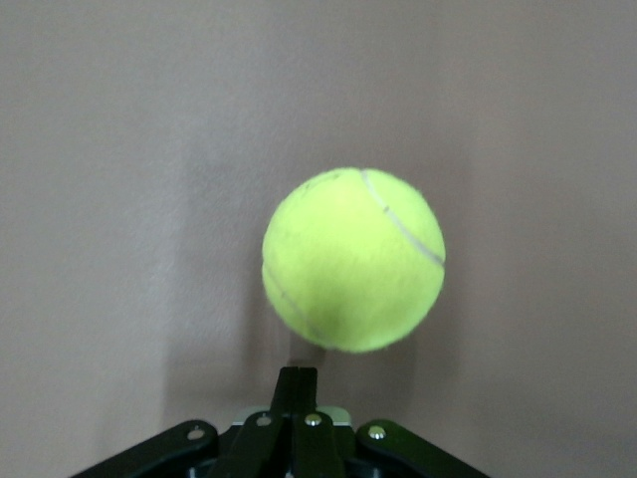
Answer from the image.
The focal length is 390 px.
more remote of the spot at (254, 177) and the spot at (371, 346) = spot at (254, 177)
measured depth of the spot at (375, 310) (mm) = 119
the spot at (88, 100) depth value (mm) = 140
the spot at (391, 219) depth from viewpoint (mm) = 118
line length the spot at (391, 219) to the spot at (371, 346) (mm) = 41
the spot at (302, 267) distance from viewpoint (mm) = 118
